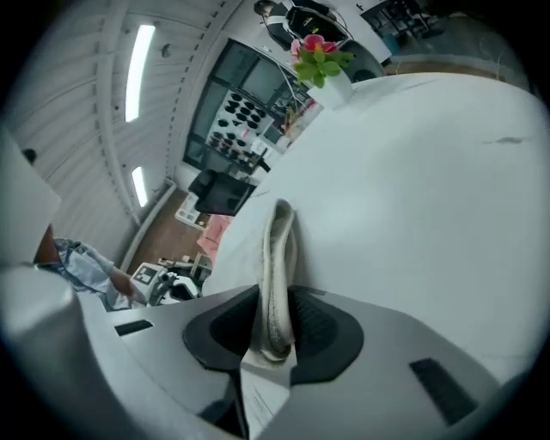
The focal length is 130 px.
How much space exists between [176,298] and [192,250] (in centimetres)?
379.3

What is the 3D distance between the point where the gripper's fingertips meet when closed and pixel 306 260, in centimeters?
4.2

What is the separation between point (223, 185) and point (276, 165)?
949mm

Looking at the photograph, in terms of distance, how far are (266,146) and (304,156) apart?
2644mm

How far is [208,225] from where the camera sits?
1.74 meters

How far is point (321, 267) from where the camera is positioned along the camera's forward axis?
4.06 inches

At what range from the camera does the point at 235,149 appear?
316.4cm

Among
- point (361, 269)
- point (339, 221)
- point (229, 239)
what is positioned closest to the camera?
point (361, 269)

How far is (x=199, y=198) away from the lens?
3.149 ft

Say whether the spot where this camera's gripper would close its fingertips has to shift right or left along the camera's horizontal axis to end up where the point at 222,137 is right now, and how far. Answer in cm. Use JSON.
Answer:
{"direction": "left", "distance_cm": 140.4}

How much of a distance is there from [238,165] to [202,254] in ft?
8.85

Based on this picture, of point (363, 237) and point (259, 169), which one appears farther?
point (259, 169)

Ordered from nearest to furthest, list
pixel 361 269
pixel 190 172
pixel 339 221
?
1. pixel 361 269
2. pixel 339 221
3. pixel 190 172

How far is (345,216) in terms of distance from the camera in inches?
4.16

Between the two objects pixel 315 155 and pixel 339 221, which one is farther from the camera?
pixel 315 155

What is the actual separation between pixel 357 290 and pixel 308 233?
75 mm

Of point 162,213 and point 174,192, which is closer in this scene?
point 162,213

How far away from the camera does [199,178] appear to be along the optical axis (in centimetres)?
101.9

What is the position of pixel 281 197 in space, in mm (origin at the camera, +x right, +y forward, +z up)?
(10, 232, 47)

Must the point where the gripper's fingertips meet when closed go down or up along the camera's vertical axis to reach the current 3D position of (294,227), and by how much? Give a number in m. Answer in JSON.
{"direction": "up", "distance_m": 0.048}

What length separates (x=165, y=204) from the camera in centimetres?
336.0

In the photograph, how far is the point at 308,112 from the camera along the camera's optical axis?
183.0 centimetres

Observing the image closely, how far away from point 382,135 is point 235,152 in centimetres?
384.1

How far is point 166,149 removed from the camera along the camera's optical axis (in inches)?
102.44

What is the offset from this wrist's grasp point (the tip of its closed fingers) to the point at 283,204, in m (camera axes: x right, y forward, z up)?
(0.015, 0.046, 0.075)

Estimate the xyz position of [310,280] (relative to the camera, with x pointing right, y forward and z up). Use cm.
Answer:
(3.0, 10.6, -5.0)

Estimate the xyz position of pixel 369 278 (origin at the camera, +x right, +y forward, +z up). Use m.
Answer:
(0.059, 0.069, -0.035)
